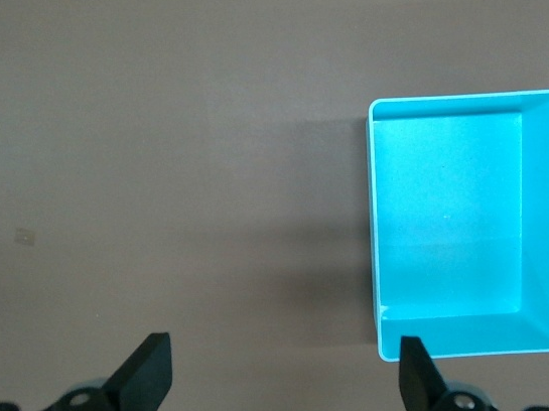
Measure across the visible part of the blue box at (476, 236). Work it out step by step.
True size ≈ 32.2 cm
Edges: (470, 95), (481, 354)
Size in the image = √((481 − 470)² + (354 − 95)²) = 259 px
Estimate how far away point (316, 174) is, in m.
0.560
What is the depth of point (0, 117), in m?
0.552
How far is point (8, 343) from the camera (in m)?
0.590
